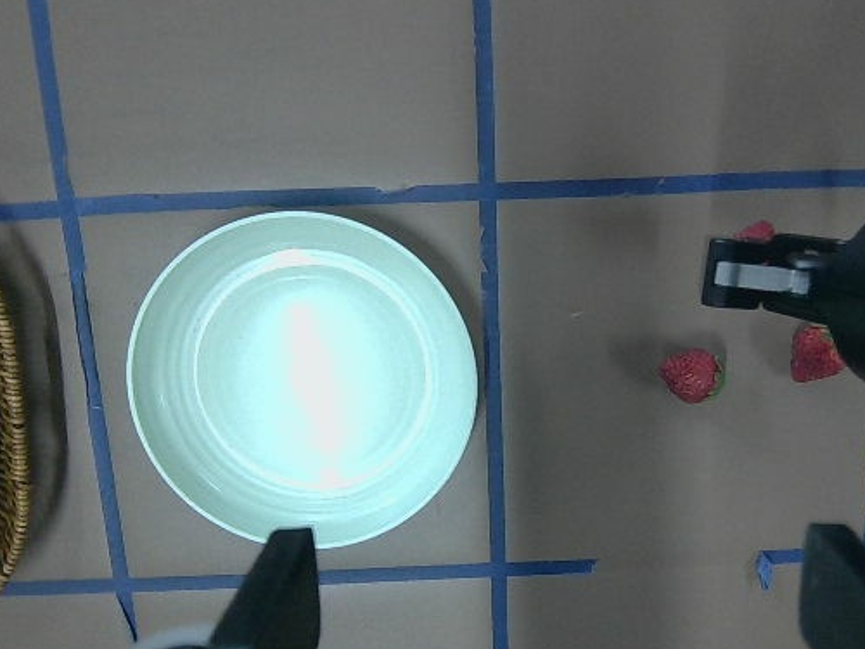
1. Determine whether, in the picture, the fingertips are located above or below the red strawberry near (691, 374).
Below.
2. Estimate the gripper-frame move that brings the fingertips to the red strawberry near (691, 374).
Right 0.089 meters, down 0.037 meters, forward 0.299 meters.
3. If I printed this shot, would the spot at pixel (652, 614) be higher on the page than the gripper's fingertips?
No.
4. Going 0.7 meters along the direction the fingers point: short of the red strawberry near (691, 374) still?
No.
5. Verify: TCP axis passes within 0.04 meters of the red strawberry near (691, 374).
No.
